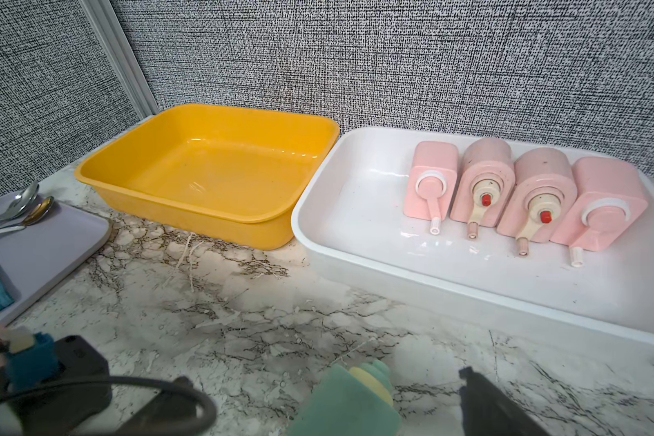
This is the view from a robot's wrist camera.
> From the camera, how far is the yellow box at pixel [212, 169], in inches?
20.1 in
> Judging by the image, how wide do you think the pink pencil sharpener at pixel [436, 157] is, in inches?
2.1 in
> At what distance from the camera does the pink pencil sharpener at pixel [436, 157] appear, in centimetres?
33.8 cm
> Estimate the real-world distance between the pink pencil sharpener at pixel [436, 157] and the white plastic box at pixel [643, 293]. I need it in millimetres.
248 mm
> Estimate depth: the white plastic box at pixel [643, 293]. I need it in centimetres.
28.3 cm
